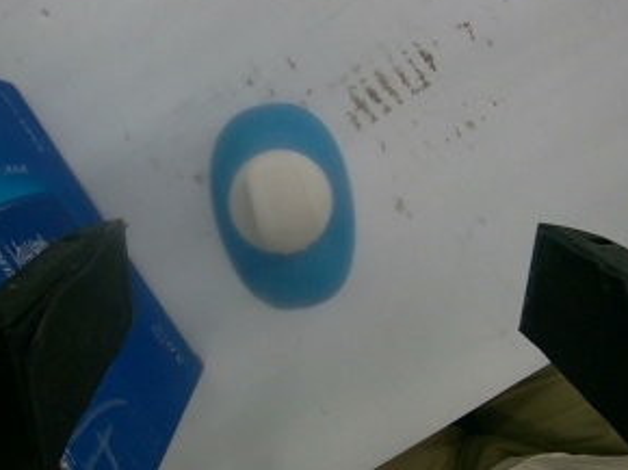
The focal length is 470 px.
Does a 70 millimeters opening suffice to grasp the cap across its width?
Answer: Yes
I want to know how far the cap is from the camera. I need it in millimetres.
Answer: About 142 millimeters.
